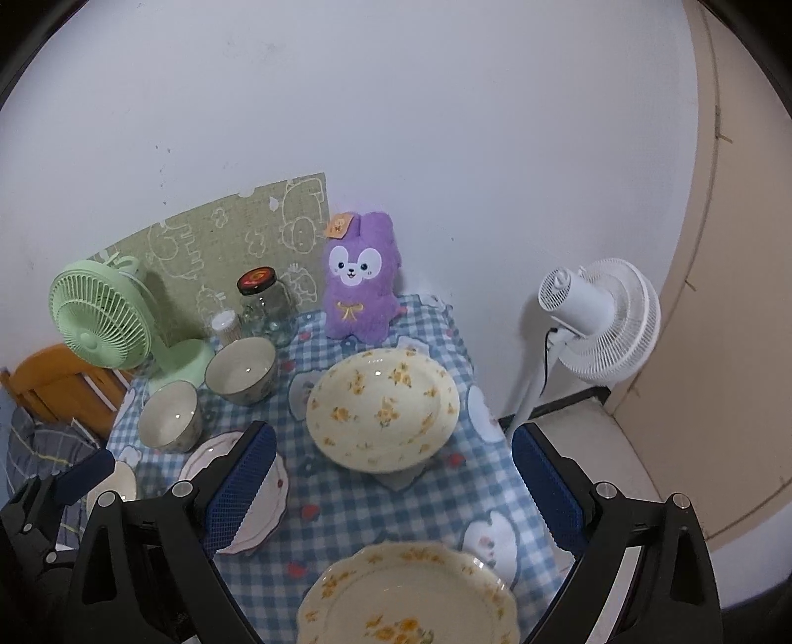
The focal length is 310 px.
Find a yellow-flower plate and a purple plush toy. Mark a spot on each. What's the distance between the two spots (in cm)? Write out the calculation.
Yellow-flower plate: at (383, 410), depth ≈ 42.8 cm
Purple plush toy: at (361, 262), depth ≈ 48.1 cm
Offset in the image plane ≈ 22.8 cm
Depth offset = 48.1 − 42.8 = 5.3 cm
Total distance = √(offset in the image plane² + depth offset²) = √(22.8² + 5.3²) = 23.4 cm
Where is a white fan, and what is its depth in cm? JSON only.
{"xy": [606, 307], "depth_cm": 51.3}
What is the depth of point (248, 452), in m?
0.088
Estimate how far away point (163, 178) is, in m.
0.367
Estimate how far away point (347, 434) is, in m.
0.390
